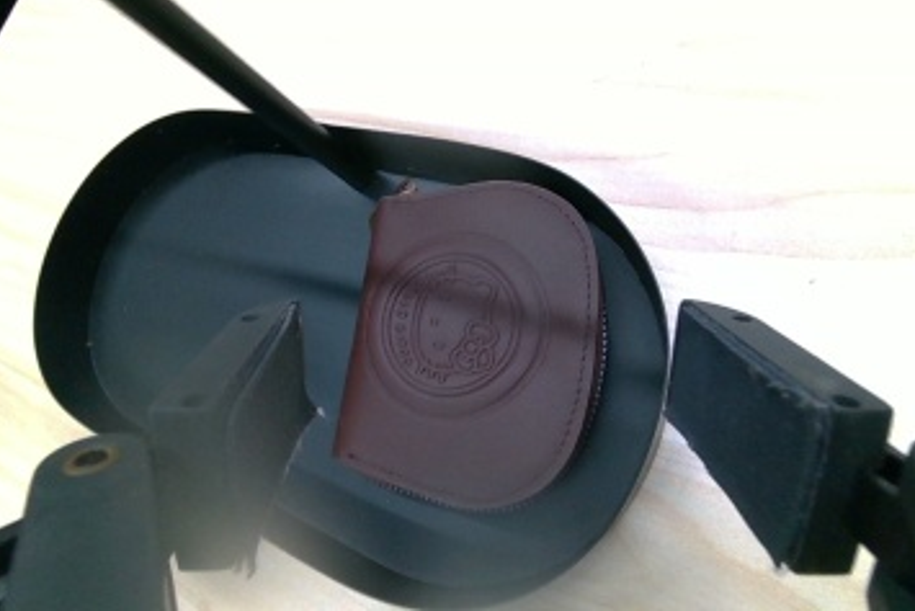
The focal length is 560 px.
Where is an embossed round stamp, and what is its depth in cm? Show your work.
Position in the image: (470, 313)
Opposite edges: (452, 256), (452, 393)
Apparent size = 393 − 256 = 137 px
Physical size ≈ 4.5 cm
Distance from the camera = focal length × physical size ÷ apparent size = 560 × 4.5 ÷ 137 = 18.4 cm
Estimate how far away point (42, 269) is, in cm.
27.7
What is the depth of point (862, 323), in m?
0.16
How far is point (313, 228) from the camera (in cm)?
25.3
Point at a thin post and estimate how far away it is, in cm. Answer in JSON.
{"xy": [228, 76], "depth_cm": 17.3}
